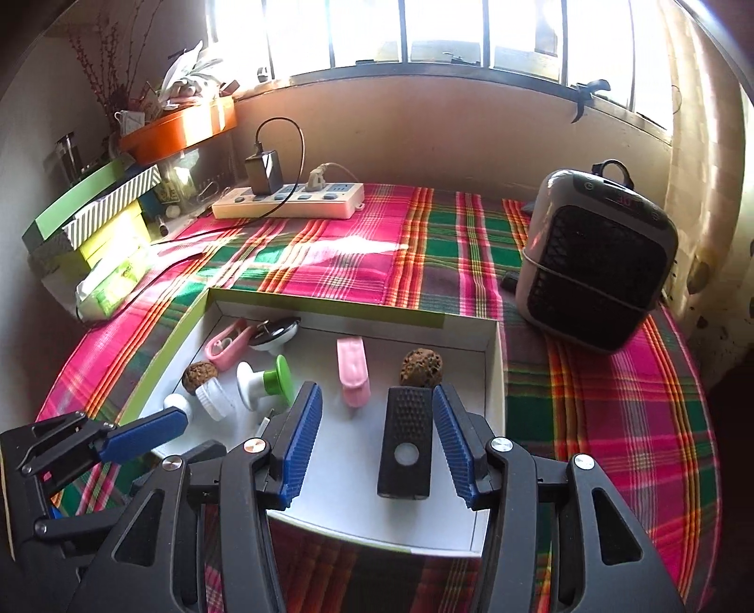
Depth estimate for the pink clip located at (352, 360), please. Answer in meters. 0.180
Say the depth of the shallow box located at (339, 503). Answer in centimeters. 14.0
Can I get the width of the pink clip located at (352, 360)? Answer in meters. 0.018
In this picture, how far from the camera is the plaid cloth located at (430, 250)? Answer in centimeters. 31.0
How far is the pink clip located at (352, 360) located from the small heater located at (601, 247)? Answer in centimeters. 18.1
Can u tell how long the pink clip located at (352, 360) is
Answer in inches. 1.8
